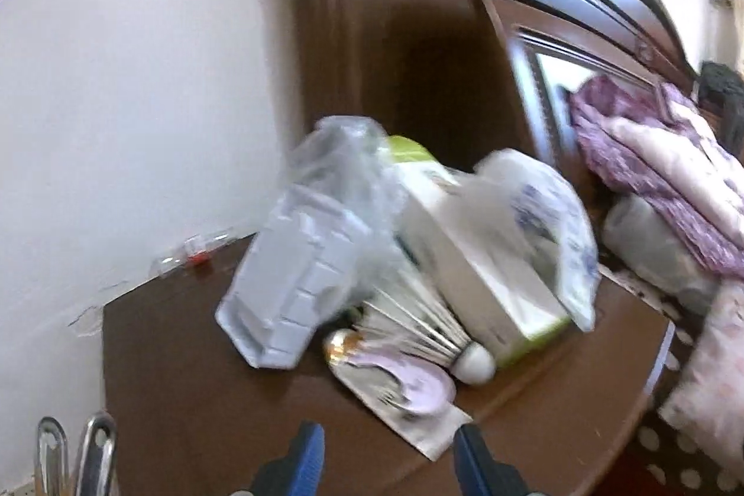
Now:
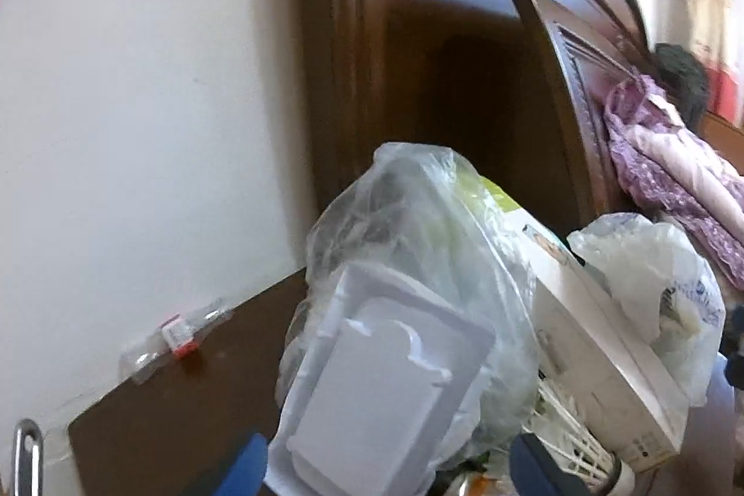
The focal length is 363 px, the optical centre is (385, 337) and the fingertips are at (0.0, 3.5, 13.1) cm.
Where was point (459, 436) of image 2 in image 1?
[325, 280]
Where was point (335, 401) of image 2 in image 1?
[263, 262]
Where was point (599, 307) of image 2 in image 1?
[473, 224]
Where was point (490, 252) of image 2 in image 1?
[374, 178]
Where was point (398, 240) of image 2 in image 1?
[330, 177]
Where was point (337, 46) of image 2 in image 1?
[318, 46]
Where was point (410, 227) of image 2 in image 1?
[337, 169]
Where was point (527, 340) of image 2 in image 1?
[391, 233]
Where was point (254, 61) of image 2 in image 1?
[265, 61]
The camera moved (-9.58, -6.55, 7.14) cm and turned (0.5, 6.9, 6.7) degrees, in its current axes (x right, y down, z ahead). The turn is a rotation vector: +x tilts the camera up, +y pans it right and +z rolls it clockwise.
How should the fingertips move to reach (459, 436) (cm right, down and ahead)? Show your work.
Same point in image 1: (325, 280)
Lens distortion: small
With the camera's turn undone = (325, 280) rotated by (-0.5, -6.9, -6.7) degrees = (273, 292)
Disparity in x = 273 - 459 = -186 px
Pixels from centre = 273 - 385 = -112 px
Depth = (focal length * move right - pixels from centre * move ahead) / disparity = (363 * (-9.58) - (-112) * 7.14) / (-186) = (-3477.54 - (-799.68)) / (-186) = -2677.86 / (-186) = 14.4 cm
Right of the camera ≈ 3.1 cm
Down from the camera ≈ 4.1 cm
Offset = (right, down, depth) - fingertips = (3.1, 4.1, 14.4) - (0.0, 3.5, 13.1) = (3.1, 0.6, 1.3) cm
If I closed now, would that point be between the fingertips? maybe
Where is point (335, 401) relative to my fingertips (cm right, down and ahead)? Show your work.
Same point in image 1: (263, 262)
Lens distortion: too large to triangulate
Estimated depth ≈ 15.4 cm
Right of the camera = (x - centre x) * depth / focal length = (335 - 385) * 15.4 / 363 = -2.1 cm
Down from the camera = (y - centre y) * depth / focal length = (401 - 337) * 15.4 / 363 = 2.7 cm
Offset = (right, down, depth) - fingertips = (-2.1, 2.7, 15.4) - (0.0, 3.5, 13.1) = (-2.1, -0.8, 2.3) cm
If I closed now, would that point be between the fingertips? no
